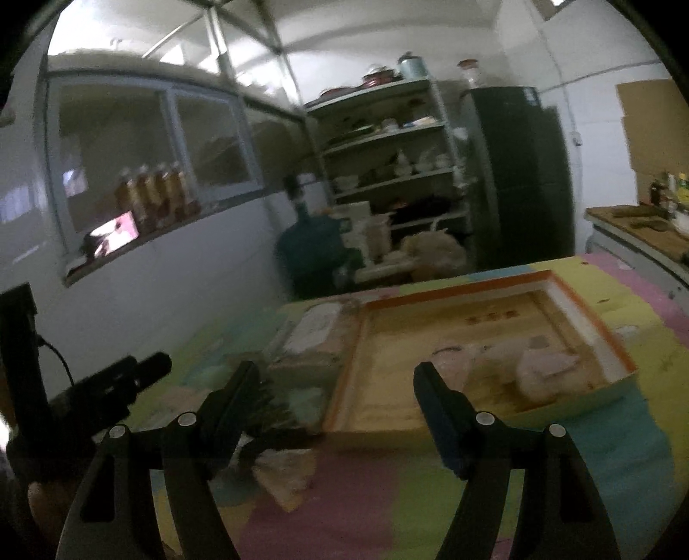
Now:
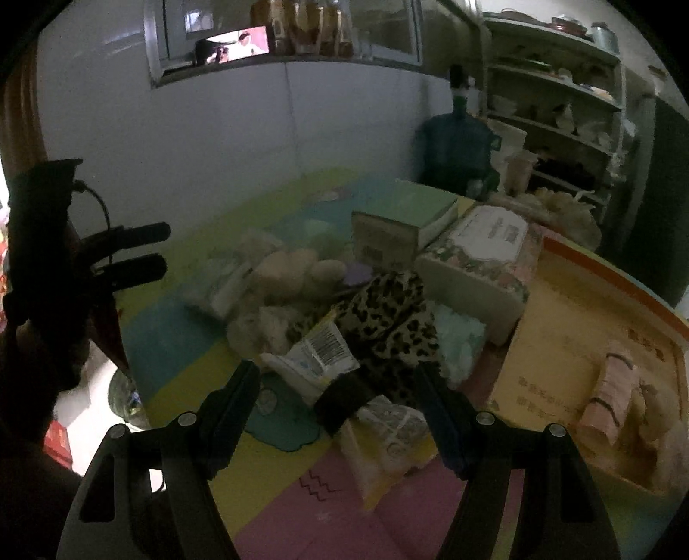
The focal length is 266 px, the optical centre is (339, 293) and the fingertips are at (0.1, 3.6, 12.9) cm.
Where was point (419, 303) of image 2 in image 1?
[270, 394]
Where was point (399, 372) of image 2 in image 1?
[277, 434]
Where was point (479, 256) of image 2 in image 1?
[300, 351]
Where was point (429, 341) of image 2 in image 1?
[284, 411]
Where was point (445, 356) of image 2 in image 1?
[297, 416]
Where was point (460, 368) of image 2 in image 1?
[310, 417]
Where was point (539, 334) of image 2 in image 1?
[377, 371]
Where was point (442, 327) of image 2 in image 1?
[293, 400]
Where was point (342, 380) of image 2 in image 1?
[244, 449]
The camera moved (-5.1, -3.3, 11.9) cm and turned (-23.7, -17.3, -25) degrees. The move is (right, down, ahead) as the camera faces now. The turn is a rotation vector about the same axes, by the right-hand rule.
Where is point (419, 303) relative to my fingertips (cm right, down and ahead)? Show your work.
In image 1: (270, 394)
Lens distortion: too large to triangulate
Depth ≈ 15.8 cm
Right of the camera = (x − centre x) × depth / focal length = (419 − 339) × 15.8 / 266 = 4.8 cm
Down from the camera = (y − centre y) × depth / focal length = (303 − 293) × 15.8 / 266 = 0.6 cm
From the fingertips = (right, down, depth) − fingertips = (4.8, 0.6, 15.8) − (0.1, 3.6, 12.9) = (4.7, -3.0, 2.9) cm
Would closing now pinch that exact spot? no
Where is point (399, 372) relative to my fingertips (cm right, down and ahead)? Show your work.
In image 1: (277, 434)
Lens distortion: too large to triangulate
Depth ≈ 14.5 cm
Right of the camera ≈ 3.5 cm
Down from the camera ≈ 4.5 cm
From the fingertips = (right, down, depth) − fingertips = (3.5, 4.5, 14.5) − (0.1, 3.6, 12.9) = (3.4, 0.9, 1.6) cm
Would closing now pinch that exact spot? maybe
